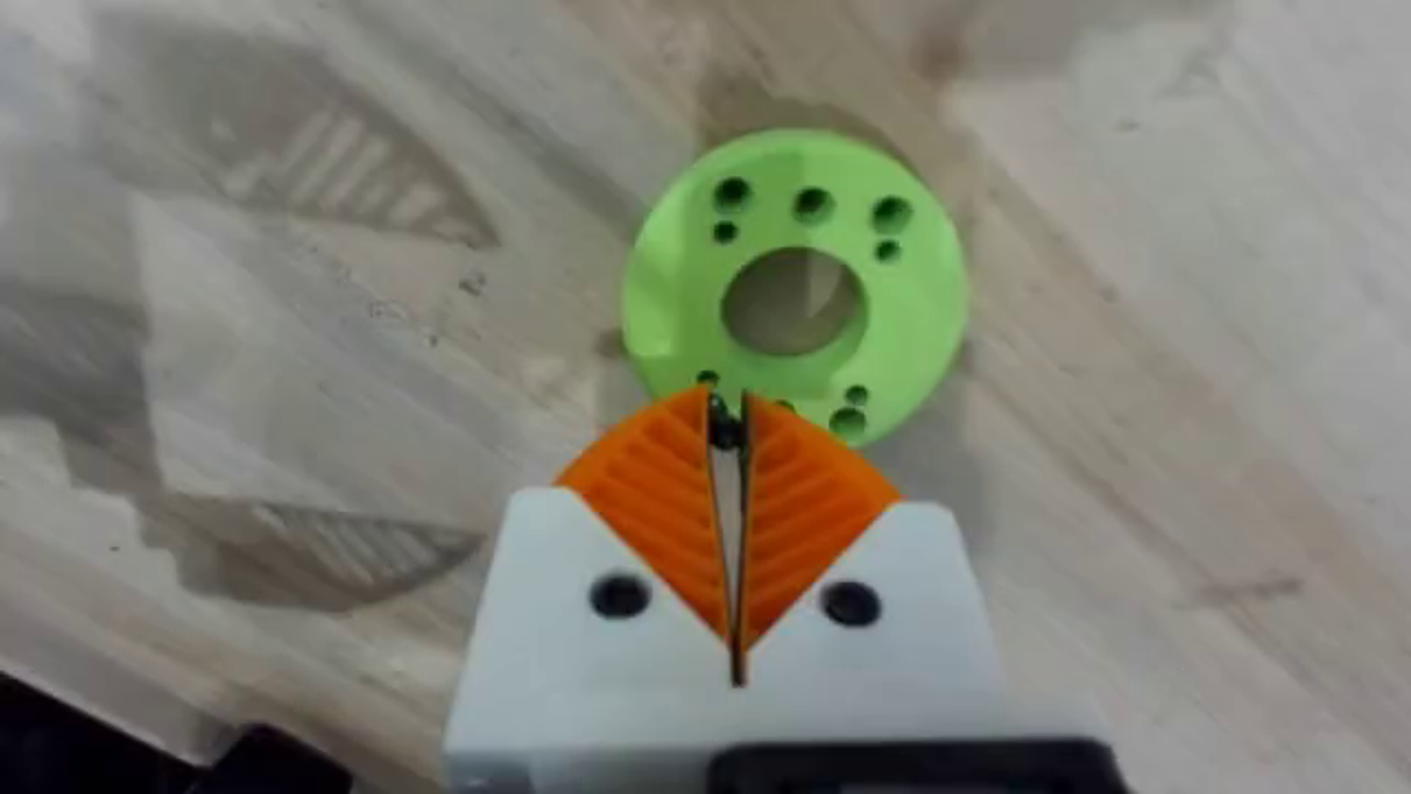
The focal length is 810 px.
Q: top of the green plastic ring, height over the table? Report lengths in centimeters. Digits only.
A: 4.3
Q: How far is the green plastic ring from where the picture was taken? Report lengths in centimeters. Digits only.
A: 17.2
